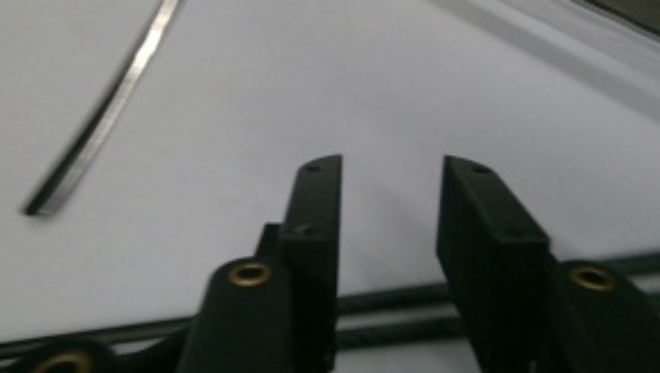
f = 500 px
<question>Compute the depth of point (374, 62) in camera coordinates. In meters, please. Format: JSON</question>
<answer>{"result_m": 0.168}</answer>
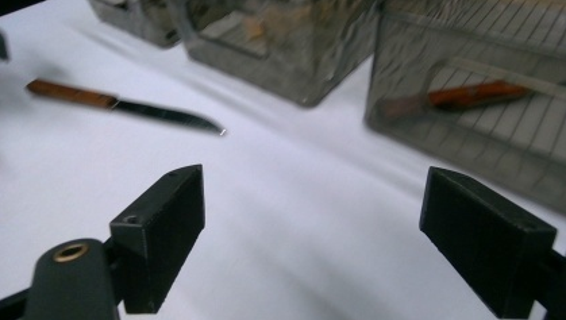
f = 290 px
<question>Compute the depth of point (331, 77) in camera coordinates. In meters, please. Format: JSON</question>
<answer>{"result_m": 0.215}</answer>
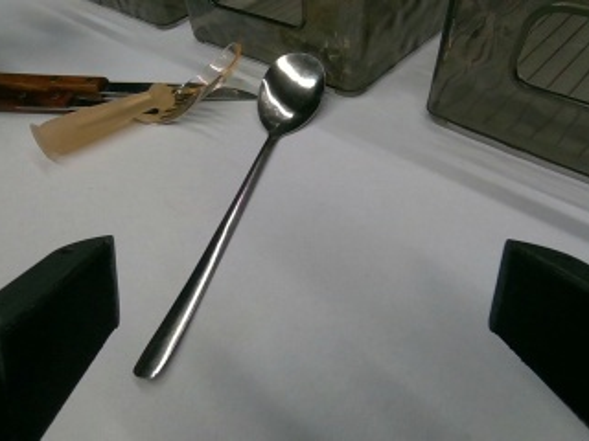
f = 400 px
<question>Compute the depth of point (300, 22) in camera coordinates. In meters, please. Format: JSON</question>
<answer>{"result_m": 0.217}</answer>
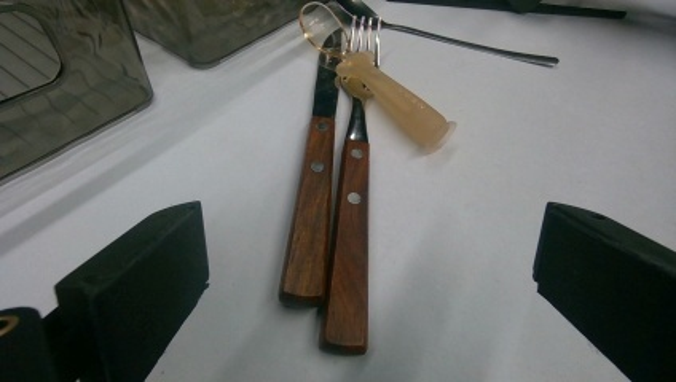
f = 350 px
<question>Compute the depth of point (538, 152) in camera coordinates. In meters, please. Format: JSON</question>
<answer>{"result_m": 0.201}</answer>
